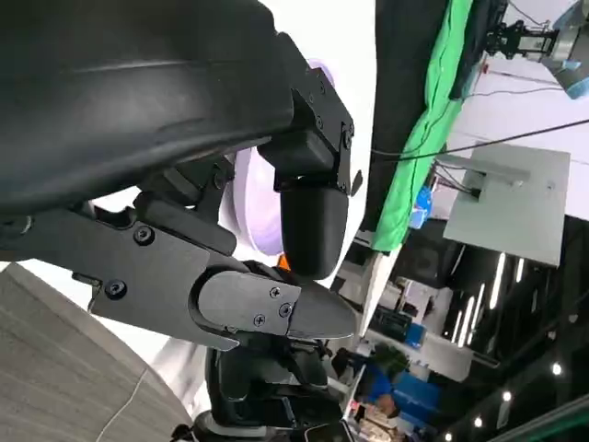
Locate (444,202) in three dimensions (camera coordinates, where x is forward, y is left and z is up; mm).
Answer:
(2576, -1037, 145)

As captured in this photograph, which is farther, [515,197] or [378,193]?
[515,197]

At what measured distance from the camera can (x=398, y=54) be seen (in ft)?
1.891

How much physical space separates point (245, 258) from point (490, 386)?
469.5 centimetres

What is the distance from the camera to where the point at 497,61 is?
1.544 metres

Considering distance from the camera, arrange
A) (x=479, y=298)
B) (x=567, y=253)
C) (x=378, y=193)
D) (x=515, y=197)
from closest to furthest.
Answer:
(x=378, y=193)
(x=515, y=197)
(x=567, y=253)
(x=479, y=298)

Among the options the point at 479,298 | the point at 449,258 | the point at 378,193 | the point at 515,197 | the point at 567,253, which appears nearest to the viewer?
the point at 378,193

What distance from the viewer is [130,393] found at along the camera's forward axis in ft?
4.256

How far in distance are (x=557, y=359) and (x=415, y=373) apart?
66.32 inches

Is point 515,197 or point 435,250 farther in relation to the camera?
point 435,250

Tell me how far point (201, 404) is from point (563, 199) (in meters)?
1.281

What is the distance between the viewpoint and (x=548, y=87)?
1.530 metres

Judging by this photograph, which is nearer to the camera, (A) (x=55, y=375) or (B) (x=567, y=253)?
(A) (x=55, y=375)

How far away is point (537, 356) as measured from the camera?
3.415 m

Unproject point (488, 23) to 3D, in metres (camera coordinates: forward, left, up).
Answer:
(0.921, -0.486, 0.514)

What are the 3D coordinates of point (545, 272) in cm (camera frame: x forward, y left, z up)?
(379.2, -260.0, -52.7)

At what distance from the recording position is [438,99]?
71.2 centimetres

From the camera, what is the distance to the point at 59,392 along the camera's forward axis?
1.005 meters

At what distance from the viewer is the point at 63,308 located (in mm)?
933

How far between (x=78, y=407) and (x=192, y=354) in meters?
1.030

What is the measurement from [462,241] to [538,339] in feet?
9.649

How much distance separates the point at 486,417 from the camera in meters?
3.659

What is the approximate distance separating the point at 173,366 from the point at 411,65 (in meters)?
0.551
